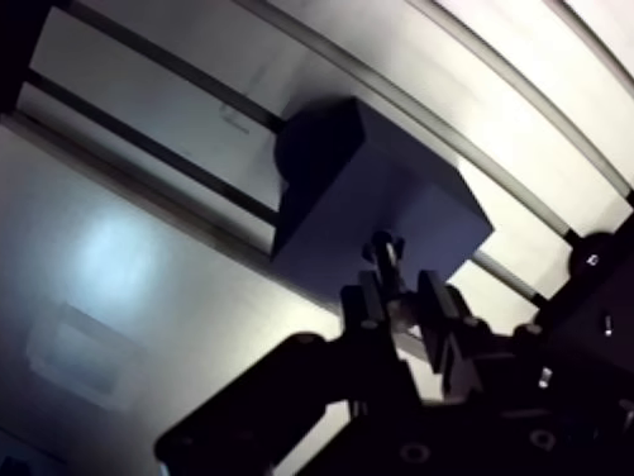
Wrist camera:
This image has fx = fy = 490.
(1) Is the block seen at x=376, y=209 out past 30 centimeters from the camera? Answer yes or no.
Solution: No.
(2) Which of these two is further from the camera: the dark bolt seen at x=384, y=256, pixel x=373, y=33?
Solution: Pixel x=373, y=33.
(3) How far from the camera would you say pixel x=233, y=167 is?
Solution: 27.2 centimeters.
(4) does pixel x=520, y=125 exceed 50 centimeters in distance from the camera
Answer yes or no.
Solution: No.
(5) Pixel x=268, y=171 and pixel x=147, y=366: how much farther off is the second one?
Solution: 6.6 centimeters.
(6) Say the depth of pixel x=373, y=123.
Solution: 22.2 centimeters.
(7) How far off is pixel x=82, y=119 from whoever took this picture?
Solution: 25.6 centimeters.
